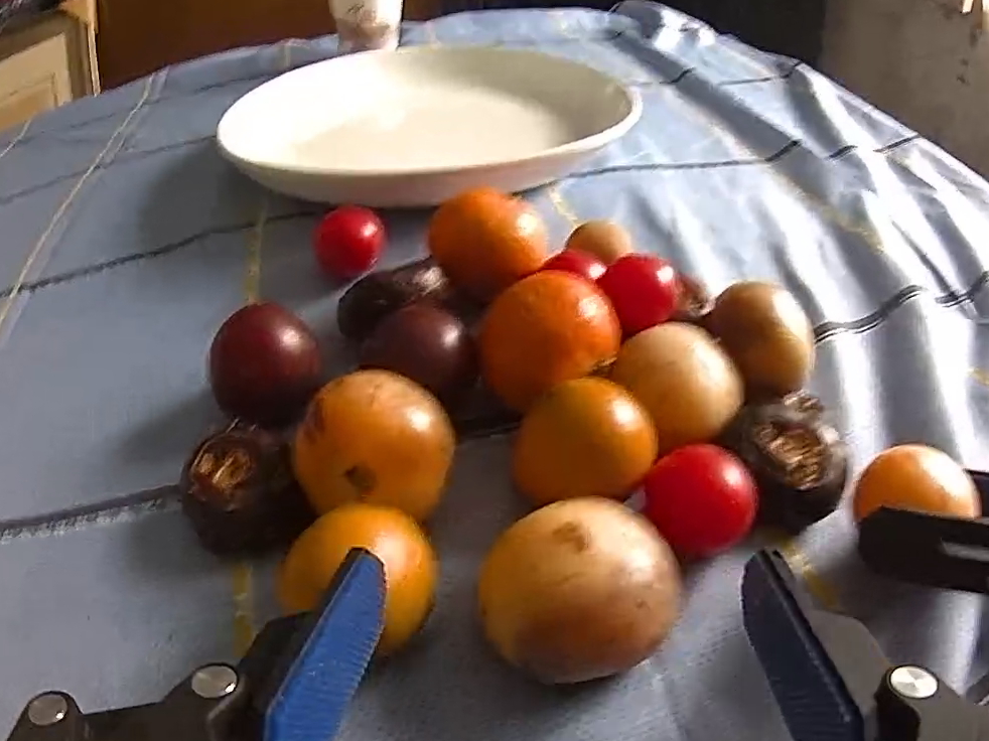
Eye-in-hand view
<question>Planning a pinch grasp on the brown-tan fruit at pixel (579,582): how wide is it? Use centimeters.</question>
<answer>Roughly 4.7 centimeters</answer>
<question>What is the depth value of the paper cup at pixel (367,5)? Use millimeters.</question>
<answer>Roughly 460 millimeters</answer>
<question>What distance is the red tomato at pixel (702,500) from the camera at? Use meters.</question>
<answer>Roughly 0.159 meters</answer>
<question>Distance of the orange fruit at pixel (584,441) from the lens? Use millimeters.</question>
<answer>Roughly 164 millimeters</answer>
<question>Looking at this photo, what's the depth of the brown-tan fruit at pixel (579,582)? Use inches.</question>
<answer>Roughly 5.0 inches</answer>
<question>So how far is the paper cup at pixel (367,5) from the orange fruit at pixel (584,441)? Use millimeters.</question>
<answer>Roughly 509 millimeters</answer>
